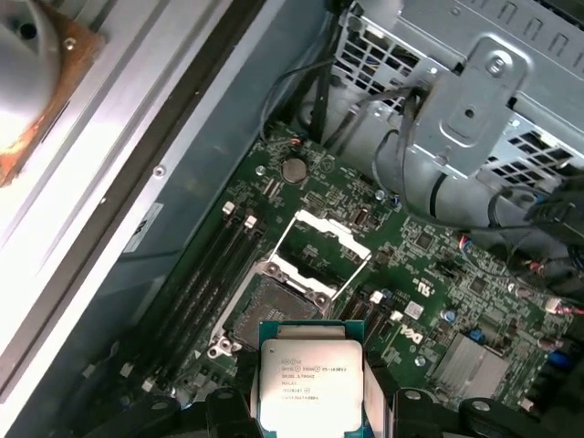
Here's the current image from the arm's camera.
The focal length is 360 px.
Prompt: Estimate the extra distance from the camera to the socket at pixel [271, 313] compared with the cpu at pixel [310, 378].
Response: 14 cm

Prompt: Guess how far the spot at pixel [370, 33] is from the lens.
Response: 24 cm

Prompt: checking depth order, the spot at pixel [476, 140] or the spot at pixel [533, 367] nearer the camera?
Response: The spot at pixel [476, 140]

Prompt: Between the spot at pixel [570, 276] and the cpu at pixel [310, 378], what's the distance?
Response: 27 cm

